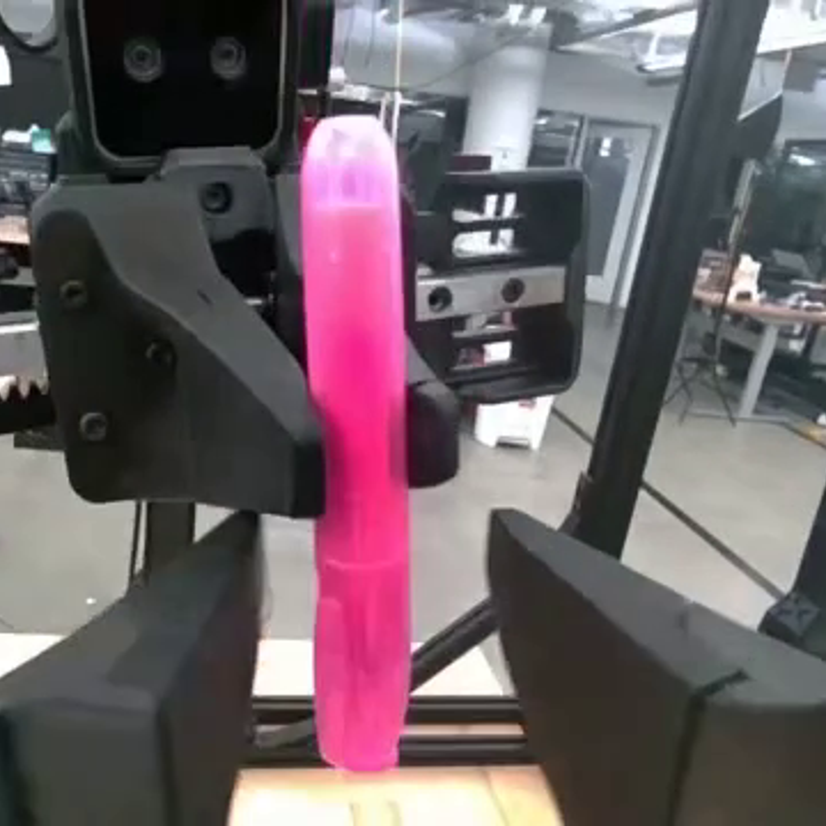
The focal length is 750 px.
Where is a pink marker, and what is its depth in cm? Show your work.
Pixel: (349, 168)
Opposite edges: (348, 117), (367, 769)
Size in pixels = √((367 - 348)² + (769 - 117)²) = 652 px
True size ≈ 8.2 cm
Distance = focal length × true size / size in pixels = 750 × 8.2 / 652 = 9.4 cm
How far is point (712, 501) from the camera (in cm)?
373.5
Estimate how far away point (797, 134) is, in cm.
483.7
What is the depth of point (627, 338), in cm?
57.3
